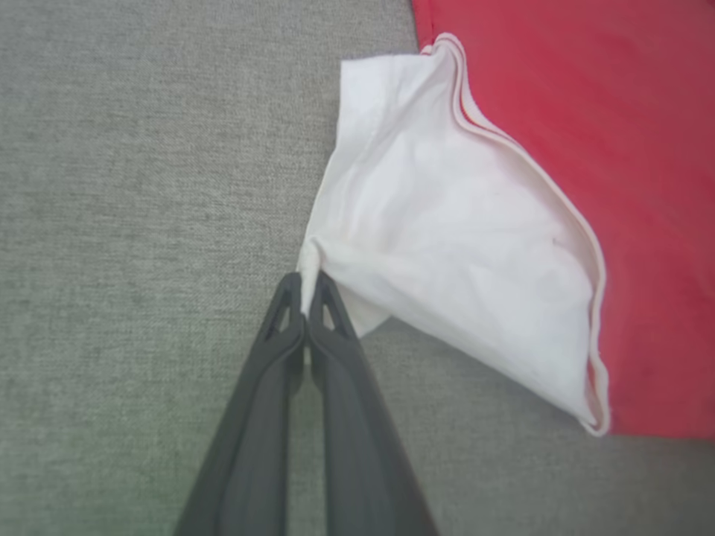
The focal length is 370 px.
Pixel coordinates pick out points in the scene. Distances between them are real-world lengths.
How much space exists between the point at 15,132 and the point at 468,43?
0.197 metres

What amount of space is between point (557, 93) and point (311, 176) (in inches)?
5.52

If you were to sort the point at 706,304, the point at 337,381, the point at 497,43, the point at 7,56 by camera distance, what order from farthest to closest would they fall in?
the point at 497,43 → the point at 706,304 → the point at 7,56 → the point at 337,381

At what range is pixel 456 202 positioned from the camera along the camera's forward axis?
141 millimetres

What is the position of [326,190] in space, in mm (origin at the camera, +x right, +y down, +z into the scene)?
(-11, -27, 127)

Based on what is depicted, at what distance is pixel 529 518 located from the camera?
0.418 ft

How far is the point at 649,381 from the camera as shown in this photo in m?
0.144

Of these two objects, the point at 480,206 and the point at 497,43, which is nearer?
the point at 480,206

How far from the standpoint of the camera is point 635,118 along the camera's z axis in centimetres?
19.3

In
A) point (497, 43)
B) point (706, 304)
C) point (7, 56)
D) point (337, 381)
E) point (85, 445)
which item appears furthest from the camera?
point (497, 43)

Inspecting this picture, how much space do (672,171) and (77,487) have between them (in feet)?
0.903

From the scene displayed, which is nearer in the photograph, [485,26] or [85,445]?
[85,445]

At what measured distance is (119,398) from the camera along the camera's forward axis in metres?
0.101

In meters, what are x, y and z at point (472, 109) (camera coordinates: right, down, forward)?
(0.049, -0.069, 0.158)

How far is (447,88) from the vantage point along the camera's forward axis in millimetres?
154

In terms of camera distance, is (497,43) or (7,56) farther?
(497,43)

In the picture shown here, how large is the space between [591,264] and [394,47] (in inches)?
5.07

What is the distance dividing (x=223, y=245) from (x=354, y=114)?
67mm

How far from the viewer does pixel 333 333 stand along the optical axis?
0.082m

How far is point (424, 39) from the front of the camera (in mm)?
173

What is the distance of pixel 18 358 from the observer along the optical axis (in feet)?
0.314

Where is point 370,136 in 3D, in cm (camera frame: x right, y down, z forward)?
(0.5, -4.8, 13.3)

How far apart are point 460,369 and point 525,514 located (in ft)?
0.172
